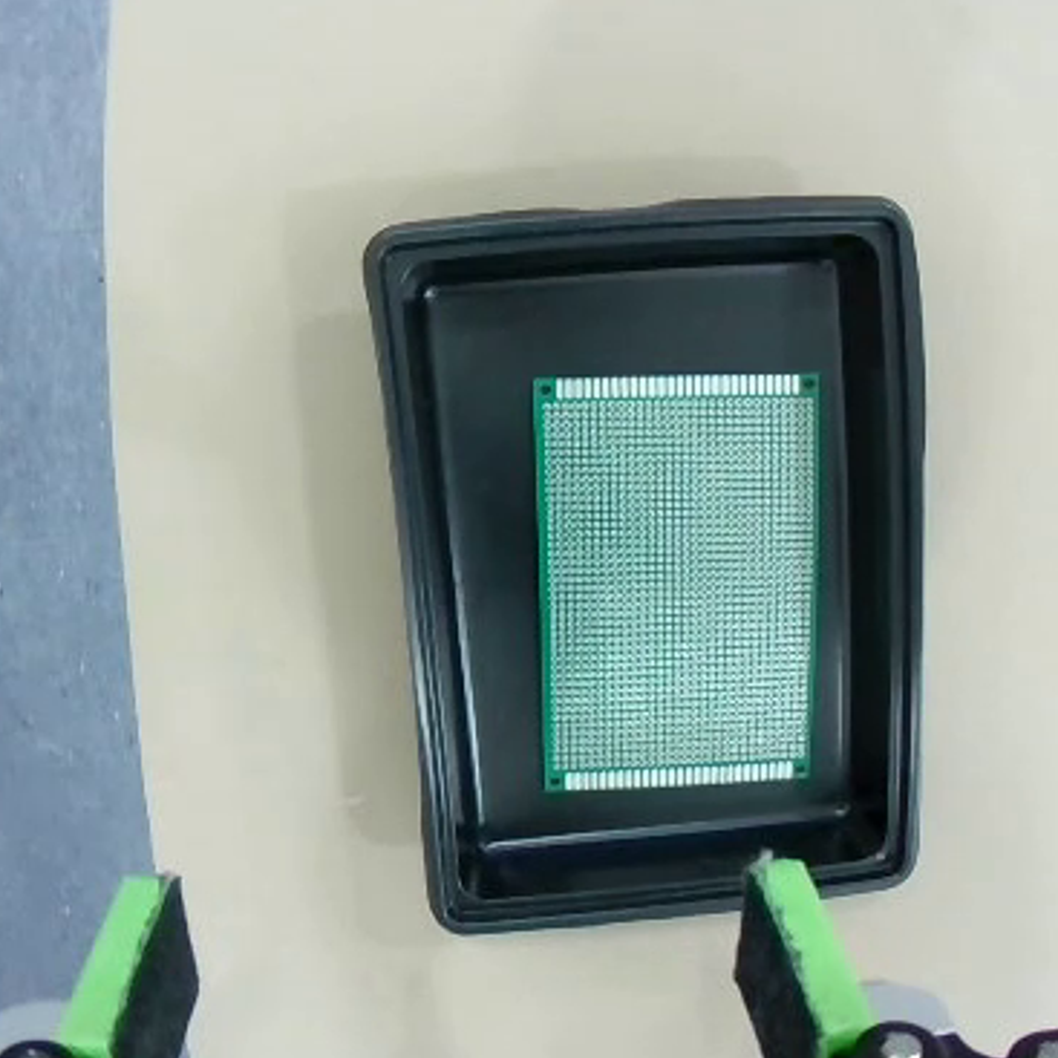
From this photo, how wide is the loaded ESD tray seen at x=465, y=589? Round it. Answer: 13 cm
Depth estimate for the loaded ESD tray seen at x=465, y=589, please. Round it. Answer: 29 cm
